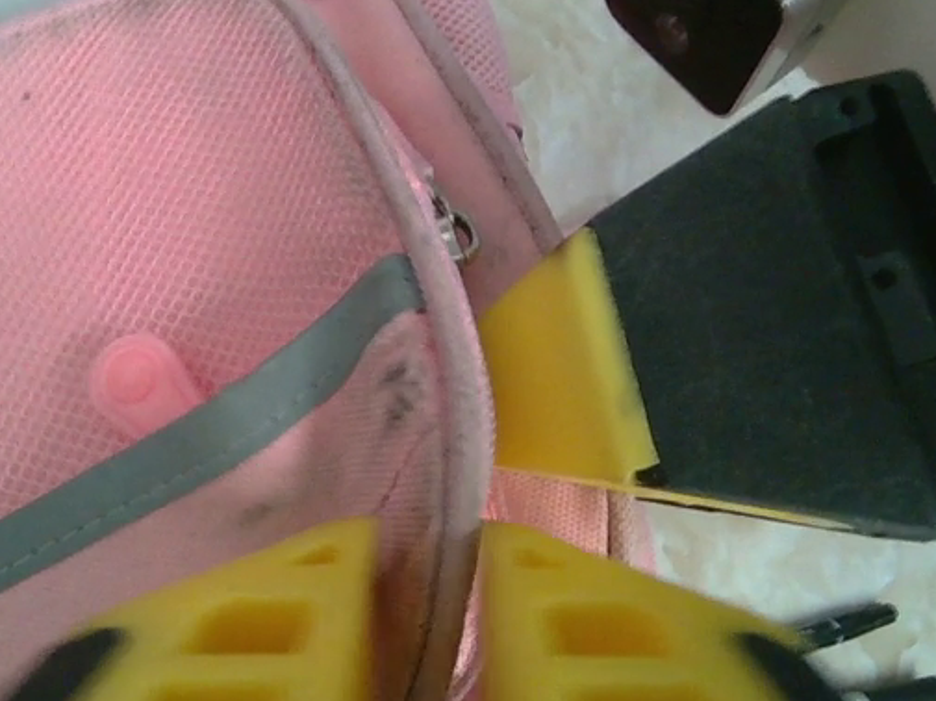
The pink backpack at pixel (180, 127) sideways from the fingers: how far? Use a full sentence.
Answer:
Laterally, the pink backpack lies away from the gripper tips by 0.047m to the left.
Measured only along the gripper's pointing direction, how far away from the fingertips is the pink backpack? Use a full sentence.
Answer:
The forward offset of the pink backpack from the gripper's fingertips along the gripper's axis is 0.067m.
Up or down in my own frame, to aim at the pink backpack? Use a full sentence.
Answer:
In the gripper's camera frame, the direction toward the pink backpack is up.
